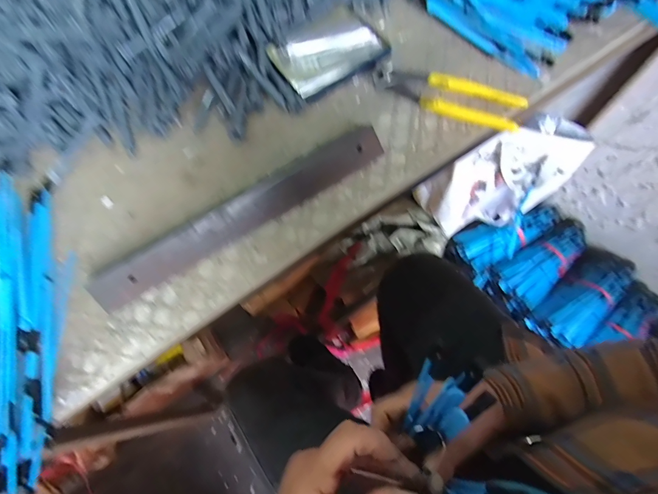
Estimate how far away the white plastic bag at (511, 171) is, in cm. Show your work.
Edges: (438, 224), (582, 127)
Physical size across the view ≈ 39.3 cm
Size in pixels = √((582 - 438)² + (224 - 127)²) = 174 px
Focal length ≈ 360 px
Depth = focal length × physical size / size in pixels = 360 × 39.3 / 174 = 81.3 cm
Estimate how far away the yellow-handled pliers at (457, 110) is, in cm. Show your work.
Edges: (373, 81), (518, 125)
Physical size across the view ≈ 17.0 cm
Size in pixels = √((518 - 373)² + (125 - 81)²) = 152 px
Depth = focal length × physical size / size in pixels = 360 × 17.0 / 152 = 40.3 cm
